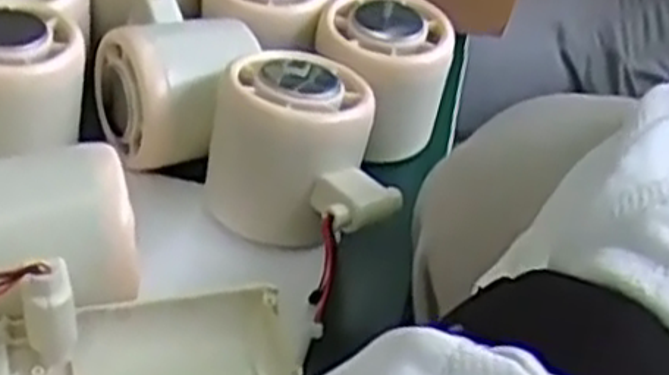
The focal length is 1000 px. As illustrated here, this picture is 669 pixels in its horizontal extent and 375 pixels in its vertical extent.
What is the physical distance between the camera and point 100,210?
0.972 feet

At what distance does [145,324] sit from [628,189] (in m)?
0.158

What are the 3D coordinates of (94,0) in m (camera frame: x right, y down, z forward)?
(-0.103, -0.080, 0.422)

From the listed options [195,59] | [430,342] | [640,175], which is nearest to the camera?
[430,342]

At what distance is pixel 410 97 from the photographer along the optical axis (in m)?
0.410

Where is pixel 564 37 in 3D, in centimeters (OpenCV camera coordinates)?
(20.7, -13.6, 92.1)

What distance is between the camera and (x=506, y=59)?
2.882ft

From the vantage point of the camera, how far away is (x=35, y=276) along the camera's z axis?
0.274 meters

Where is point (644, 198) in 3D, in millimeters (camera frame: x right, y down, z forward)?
(64, 2, 214)

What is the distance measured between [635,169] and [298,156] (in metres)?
0.147

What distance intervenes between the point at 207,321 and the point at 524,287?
0.410 ft

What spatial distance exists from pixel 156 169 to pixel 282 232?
0.203 ft

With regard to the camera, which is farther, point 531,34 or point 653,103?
point 531,34

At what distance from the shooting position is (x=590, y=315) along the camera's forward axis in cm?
20.6

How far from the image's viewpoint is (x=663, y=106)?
255 millimetres

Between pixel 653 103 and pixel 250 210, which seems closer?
pixel 653 103

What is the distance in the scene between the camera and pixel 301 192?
35.4cm

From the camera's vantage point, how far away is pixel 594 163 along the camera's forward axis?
0.910 feet

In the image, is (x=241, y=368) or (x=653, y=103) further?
(x=241, y=368)

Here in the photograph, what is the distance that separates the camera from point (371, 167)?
1.408 ft

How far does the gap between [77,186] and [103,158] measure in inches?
0.83

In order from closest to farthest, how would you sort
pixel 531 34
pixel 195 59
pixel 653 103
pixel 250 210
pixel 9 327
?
1. pixel 653 103
2. pixel 9 327
3. pixel 250 210
4. pixel 195 59
5. pixel 531 34
